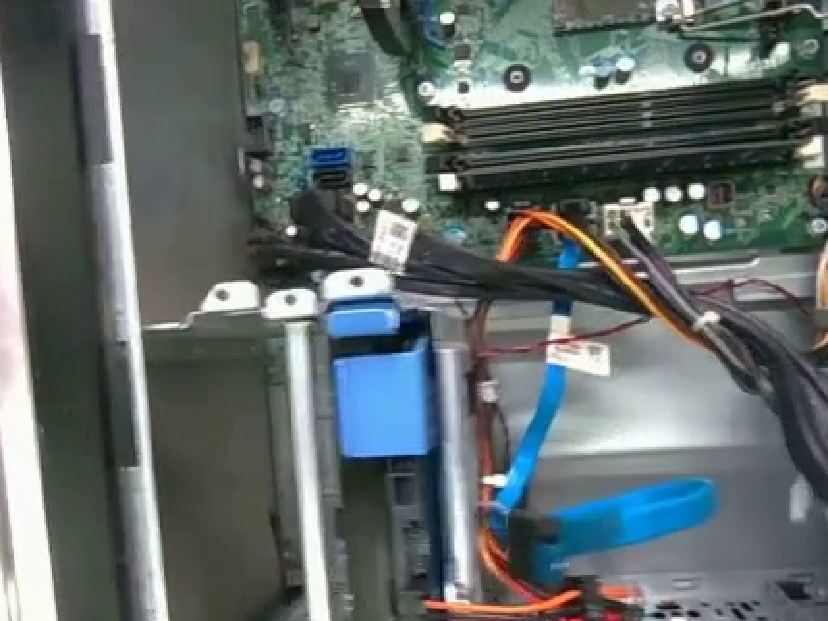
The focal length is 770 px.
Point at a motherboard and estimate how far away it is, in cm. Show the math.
Position in the image: (456, 70)
Edge pixels: (244, 84), (827, 84)
Apparent size = 827 - 244 = 583 px
Real size: about 24.1 cm
Depth = focal length * real size / apparent size = 770 * 24.1 / 583 = 31.8 cm
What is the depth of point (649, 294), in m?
0.27
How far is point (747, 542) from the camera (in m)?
0.34
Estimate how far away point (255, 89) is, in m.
0.34
